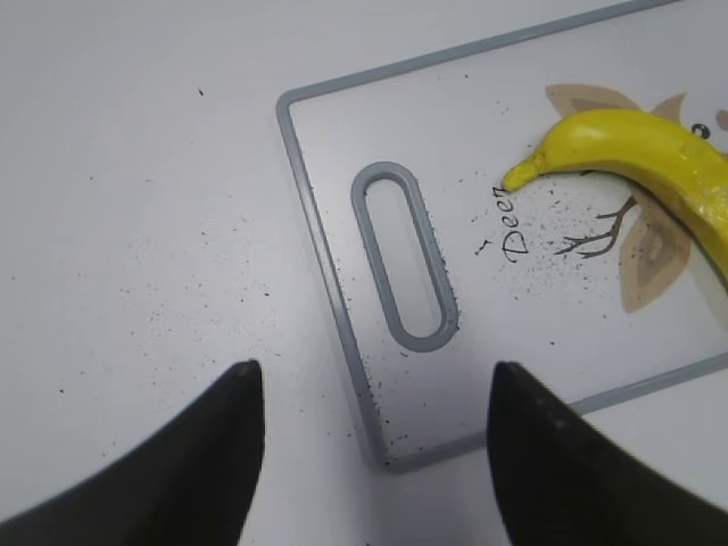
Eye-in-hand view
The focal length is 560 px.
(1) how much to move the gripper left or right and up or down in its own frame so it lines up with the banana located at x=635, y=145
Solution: 5.5 inches to the right, then 0.9 inches up
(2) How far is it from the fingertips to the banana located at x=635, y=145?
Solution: roughly 9.7 inches
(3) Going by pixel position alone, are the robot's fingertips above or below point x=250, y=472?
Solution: above
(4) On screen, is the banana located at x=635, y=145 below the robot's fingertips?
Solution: no
